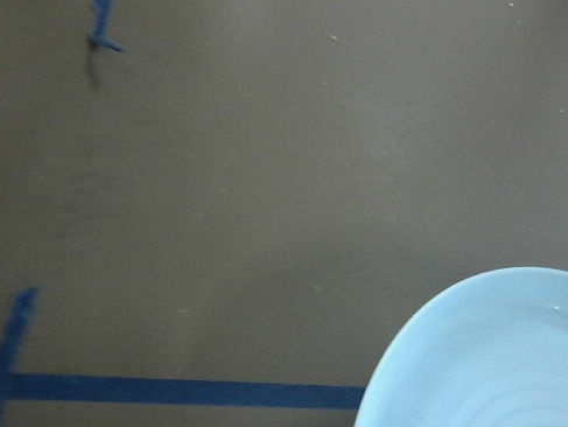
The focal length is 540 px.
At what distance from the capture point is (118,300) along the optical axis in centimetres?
23.6

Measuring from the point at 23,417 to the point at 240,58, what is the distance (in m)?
0.21

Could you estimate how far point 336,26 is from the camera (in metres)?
0.34

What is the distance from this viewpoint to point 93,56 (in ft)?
0.97

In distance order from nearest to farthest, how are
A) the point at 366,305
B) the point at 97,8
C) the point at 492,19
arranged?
the point at 366,305 < the point at 97,8 < the point at 492,19

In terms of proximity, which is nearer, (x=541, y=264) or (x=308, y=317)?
(x=308, y=317)

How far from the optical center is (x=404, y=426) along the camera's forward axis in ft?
0.64

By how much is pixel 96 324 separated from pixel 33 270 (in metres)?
0.04

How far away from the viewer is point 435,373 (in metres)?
0.21

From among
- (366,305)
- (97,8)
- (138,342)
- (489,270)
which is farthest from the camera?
(97,8)

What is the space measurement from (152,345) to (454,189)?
18.1cm

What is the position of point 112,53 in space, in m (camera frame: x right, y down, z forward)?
(-0.092, -0.086, 0.299)

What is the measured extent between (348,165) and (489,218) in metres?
0.08

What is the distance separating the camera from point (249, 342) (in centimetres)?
23.8

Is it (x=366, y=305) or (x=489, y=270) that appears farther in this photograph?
(x=489, y=270)

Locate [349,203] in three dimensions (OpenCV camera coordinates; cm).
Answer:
(3.4, -0.5, 28.3)

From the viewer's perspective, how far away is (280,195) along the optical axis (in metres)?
0.28

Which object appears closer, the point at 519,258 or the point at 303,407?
the point at 303,407

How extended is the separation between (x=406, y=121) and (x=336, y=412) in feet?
0.57

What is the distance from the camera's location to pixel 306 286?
10.06 inches

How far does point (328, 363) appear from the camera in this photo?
240mm

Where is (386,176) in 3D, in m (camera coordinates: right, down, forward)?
(0.056, -0.020, 0.296)

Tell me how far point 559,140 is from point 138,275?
0.27 m
